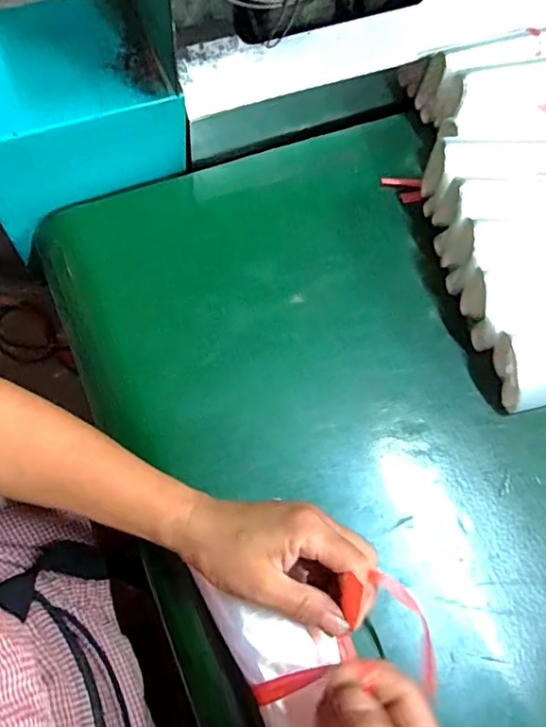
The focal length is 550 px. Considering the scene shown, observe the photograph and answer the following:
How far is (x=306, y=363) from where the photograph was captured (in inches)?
17.63

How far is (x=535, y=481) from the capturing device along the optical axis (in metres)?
0.42

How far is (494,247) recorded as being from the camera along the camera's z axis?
436 mm

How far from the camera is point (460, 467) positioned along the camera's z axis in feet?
1.40

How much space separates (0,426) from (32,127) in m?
0.23

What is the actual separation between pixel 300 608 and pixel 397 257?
30.9 cm

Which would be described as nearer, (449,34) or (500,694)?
(500,694)

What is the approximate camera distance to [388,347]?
459 mm

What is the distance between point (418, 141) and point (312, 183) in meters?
0.11

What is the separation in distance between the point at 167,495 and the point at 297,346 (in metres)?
0.17

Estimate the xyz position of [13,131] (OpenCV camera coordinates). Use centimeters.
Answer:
(-18.7, -16.5, 39.8)

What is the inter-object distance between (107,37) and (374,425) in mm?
364

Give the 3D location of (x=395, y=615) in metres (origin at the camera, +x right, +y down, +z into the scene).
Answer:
(0.084, 0.176, 0.379)

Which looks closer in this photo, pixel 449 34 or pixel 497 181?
pixel 497 181

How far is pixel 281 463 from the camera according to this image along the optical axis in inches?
16.19

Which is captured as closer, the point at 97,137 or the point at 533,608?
the point at 533,608

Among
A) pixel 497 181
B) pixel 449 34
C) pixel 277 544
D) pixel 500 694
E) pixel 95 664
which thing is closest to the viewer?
pixel 277 544

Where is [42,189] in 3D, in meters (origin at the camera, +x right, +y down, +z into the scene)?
(-0.191, -0.142, 0.454)

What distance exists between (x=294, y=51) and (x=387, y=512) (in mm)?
375

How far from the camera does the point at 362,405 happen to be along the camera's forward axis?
0.44 meters

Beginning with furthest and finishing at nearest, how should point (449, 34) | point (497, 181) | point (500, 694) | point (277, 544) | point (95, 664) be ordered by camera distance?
point (449, 34) → point (497, 181) → point (95, 664) → point (500, 694) → point (277, 544)

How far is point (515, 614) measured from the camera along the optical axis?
1.263 feet

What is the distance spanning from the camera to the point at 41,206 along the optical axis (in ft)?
1.53
